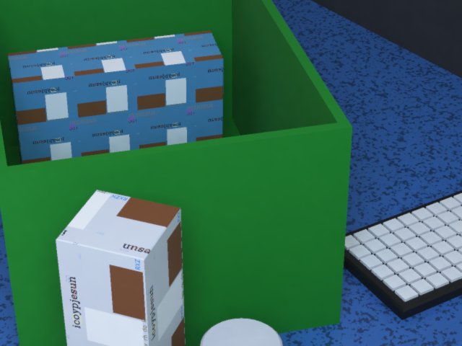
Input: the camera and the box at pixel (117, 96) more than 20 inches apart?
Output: Yep
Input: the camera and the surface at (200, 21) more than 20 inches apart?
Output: Yep
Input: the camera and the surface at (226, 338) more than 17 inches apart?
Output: Yep
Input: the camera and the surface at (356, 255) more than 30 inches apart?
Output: Yep
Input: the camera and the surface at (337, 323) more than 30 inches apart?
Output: Yep
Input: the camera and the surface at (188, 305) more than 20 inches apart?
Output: Yep
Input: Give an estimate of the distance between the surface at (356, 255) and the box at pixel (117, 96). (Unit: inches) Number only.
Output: 11.8
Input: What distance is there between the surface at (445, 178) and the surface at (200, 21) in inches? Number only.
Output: 13.1
